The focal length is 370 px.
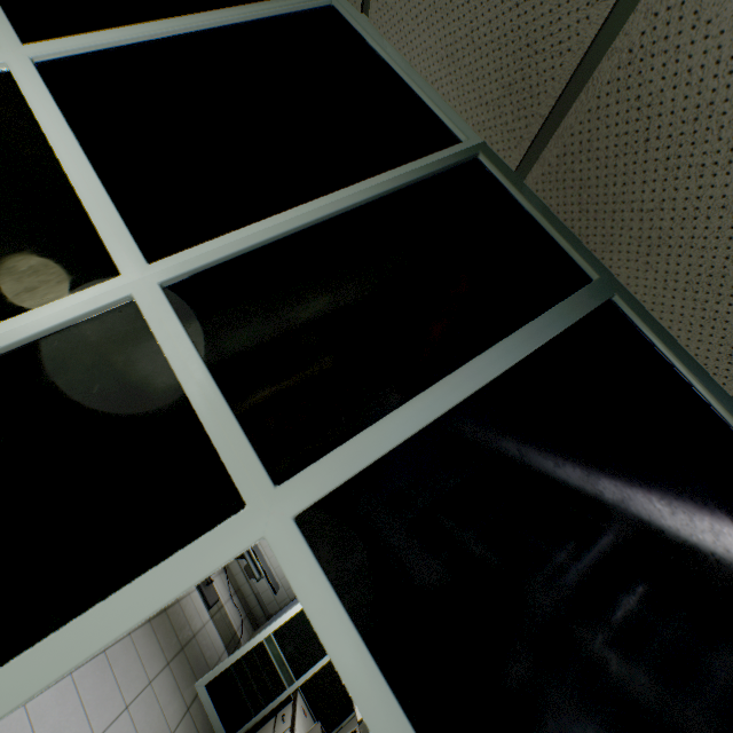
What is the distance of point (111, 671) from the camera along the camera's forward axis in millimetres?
3217

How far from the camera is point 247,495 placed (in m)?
0.81

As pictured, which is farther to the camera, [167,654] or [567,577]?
[167,654]

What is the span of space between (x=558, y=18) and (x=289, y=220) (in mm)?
916

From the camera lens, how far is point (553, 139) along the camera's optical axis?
116cm

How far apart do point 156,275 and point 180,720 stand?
4912 mm

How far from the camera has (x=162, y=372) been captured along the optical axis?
0.91 meters

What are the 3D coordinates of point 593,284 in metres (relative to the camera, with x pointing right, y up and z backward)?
(0.74, 0.26, -1.19)

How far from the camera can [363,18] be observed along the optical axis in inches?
61.2

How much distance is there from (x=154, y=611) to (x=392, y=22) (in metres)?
2.05

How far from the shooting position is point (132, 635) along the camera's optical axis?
3.76 meters

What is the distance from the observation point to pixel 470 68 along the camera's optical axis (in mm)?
1274

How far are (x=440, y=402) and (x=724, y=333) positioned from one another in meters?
0.84

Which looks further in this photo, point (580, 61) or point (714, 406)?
point (714, 406)

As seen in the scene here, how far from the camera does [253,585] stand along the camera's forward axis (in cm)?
780

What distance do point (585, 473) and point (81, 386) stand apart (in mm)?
1288

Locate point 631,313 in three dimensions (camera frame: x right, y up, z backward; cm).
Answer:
(85, 17, -117)

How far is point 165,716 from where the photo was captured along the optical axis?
11.7ft

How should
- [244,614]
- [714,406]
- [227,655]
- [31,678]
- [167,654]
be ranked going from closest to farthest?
[31,678] → [714,406] → [167,654] → [227,655] → [244,614]

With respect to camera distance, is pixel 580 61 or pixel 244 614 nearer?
pixel 580 61

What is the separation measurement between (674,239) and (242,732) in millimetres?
6047

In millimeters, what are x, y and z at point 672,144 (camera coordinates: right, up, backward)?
(775, 561, -927)

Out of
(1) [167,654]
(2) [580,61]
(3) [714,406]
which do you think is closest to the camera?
(2) [580,61]
